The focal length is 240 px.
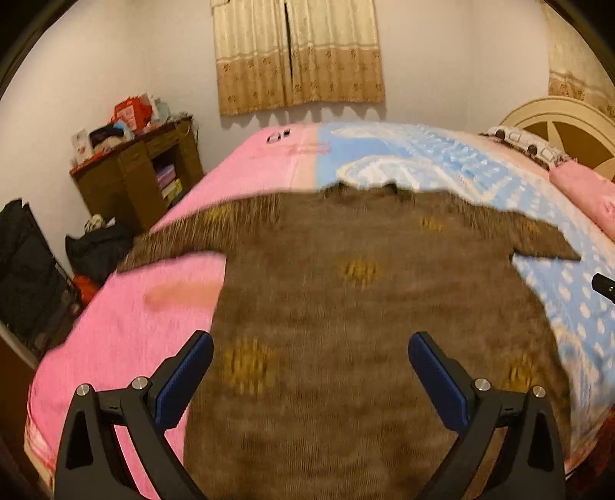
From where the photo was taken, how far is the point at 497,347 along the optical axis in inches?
6.53

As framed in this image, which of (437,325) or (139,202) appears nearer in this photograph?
(437,325)

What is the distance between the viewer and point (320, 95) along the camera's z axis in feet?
5.27

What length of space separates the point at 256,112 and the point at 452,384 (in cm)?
224.9

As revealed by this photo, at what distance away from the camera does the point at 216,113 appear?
5.633ft

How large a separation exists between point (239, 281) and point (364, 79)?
2066 millimetres

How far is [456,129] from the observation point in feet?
5.53

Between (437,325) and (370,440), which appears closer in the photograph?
(370,440)

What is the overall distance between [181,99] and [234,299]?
2.35m

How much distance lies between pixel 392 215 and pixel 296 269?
18.5 cm

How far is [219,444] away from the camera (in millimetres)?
132

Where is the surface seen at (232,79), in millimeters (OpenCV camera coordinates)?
(-654, -1585, 1474)

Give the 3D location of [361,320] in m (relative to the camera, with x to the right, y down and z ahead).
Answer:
(0.049, 0.052, 0.212)

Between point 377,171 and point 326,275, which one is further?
point 377,171

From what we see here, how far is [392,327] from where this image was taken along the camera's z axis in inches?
7.99

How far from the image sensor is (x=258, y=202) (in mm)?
391

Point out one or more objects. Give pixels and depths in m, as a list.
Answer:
- brown knit sweater (346,308): 0.225 m
- brown cabinet (142,177): 1.189 m

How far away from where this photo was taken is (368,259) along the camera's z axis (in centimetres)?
27.5
